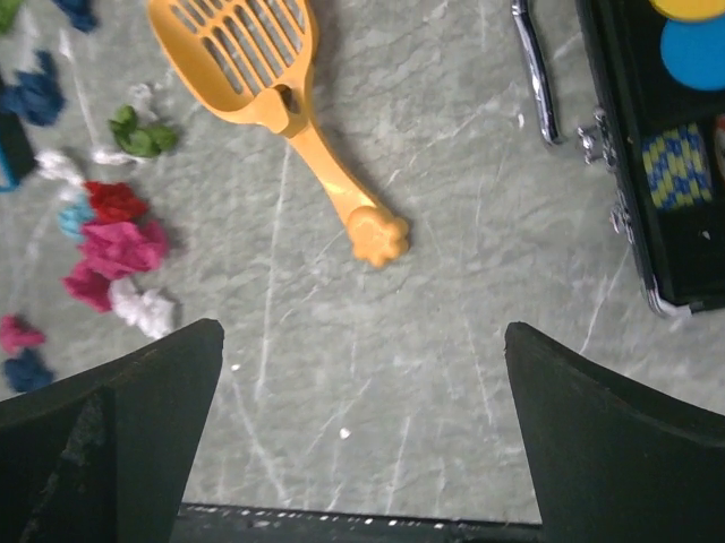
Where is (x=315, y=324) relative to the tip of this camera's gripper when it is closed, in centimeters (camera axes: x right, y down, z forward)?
(-3.5, 2.2, 22.9)

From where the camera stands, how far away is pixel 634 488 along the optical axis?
72 millimetres

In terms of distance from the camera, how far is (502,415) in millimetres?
340

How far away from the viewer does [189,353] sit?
0.424 feet

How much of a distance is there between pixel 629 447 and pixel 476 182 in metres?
0.254

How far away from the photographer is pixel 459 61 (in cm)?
29.9

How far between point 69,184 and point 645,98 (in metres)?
0.446

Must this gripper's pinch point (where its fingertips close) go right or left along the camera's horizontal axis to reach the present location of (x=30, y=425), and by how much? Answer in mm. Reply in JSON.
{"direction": "left", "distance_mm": 48}

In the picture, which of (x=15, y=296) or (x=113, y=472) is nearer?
(x=113, y=472)

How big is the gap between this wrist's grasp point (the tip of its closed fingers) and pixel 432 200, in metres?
0.193

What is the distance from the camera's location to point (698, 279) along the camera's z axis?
9.96 inches

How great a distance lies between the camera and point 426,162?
32.1 cm

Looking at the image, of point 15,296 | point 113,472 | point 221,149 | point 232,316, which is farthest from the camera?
point 15,296

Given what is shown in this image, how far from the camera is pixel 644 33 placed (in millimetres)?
251

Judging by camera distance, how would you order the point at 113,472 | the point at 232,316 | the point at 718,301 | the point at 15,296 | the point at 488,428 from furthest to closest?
the point at 15,296
the point at 232,316
the point at 488,428
the point at 718,301
the point at 113,472

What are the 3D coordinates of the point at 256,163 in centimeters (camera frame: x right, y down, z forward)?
(-7.8, -8.0, 36.5)

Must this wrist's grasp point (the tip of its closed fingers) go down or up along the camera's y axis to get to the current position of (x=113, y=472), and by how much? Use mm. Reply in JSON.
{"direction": "down", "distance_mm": 20}

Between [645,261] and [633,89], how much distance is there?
8.8cm

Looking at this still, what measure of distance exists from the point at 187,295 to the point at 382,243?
7.43 inches

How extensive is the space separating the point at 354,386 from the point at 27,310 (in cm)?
34.8

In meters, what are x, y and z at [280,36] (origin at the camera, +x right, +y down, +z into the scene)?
(-0.056, -0.162, 0.338)

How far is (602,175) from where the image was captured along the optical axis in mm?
285

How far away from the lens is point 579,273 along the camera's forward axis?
11.87 inches

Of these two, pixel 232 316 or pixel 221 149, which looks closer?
pixel 221 149

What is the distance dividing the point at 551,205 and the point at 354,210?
12.5 centimetres

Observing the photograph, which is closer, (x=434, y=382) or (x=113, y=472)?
(x=113, y=472)

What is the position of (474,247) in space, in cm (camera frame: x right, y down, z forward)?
(7.4, -1.6, 32.2)
